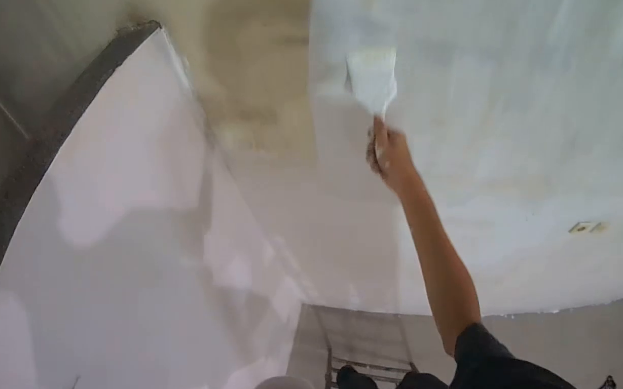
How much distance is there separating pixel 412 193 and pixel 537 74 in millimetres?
351

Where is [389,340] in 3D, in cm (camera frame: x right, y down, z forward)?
(54.5, 104.0, 199.3)

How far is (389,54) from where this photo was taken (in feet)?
1.552

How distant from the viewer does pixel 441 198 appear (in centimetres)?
78.4

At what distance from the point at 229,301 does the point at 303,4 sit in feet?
3.016

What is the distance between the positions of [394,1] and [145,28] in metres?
0.463

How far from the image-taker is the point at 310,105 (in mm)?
635

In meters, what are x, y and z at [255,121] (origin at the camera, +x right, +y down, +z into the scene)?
(-0.126, -0.165, 0.688)

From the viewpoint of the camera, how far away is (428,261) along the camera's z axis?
42.3cm

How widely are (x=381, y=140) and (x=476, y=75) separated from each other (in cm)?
22.8

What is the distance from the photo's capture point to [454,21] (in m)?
0.402

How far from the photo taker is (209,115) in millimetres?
694

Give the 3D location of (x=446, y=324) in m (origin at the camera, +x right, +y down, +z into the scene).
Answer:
(0.195, 0.193, 0.397)

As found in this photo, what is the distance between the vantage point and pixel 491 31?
39.8 centimetres

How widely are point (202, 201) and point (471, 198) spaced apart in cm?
71.5

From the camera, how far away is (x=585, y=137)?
520mm

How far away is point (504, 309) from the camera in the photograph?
183.4 cm

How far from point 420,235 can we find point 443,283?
0.080 meters

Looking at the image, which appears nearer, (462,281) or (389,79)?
(462,281)
